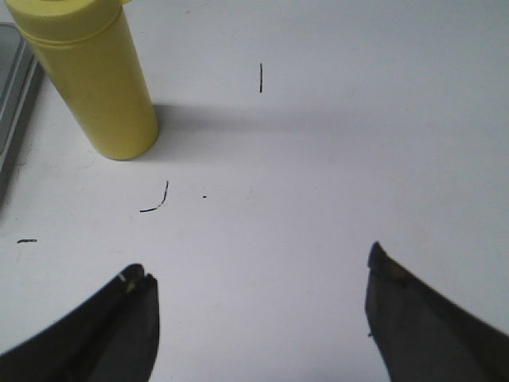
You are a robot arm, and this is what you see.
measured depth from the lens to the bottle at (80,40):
23.4 cm.
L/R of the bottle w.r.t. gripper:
Left.
